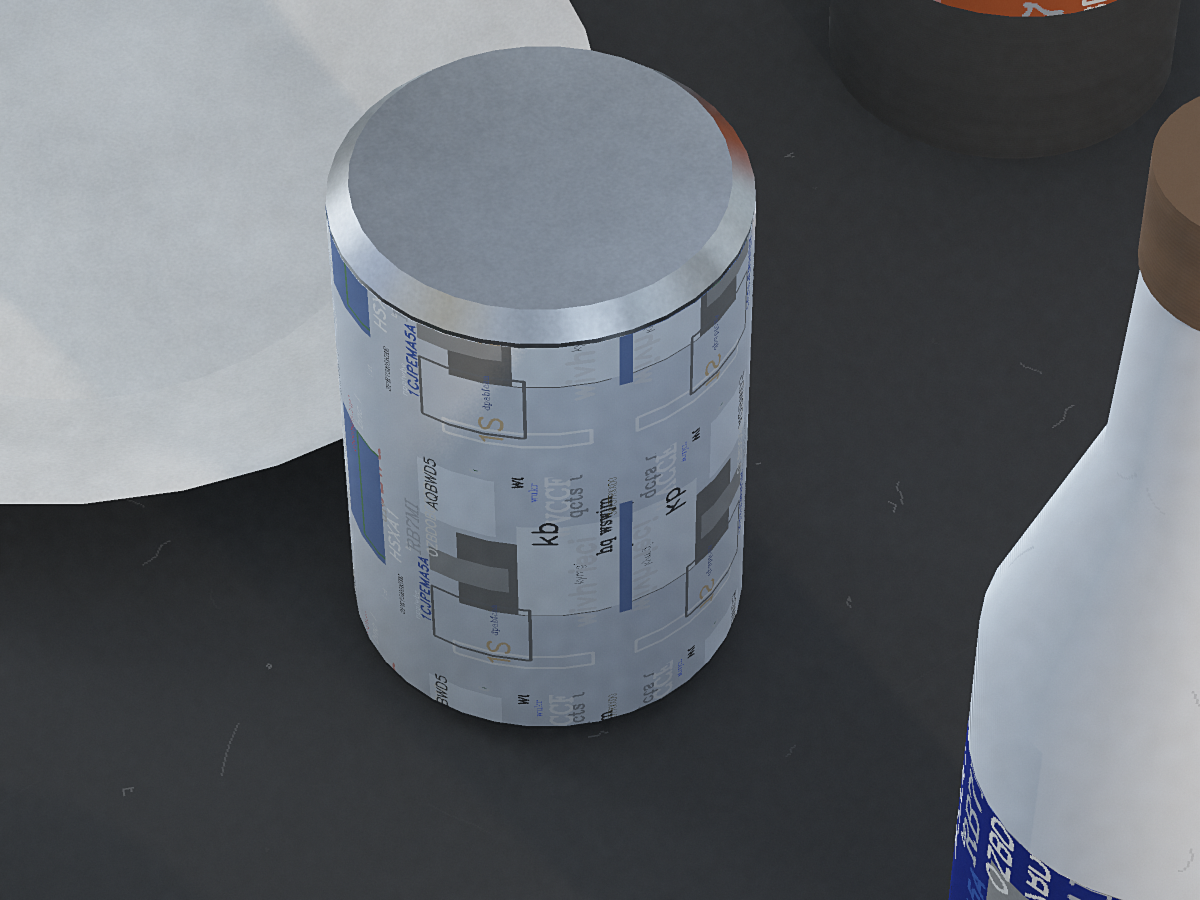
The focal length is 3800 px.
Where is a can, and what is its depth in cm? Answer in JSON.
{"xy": [544, 381], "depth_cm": 63.4}
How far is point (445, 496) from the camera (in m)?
0.662
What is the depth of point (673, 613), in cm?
69.1
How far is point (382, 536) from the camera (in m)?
0.685
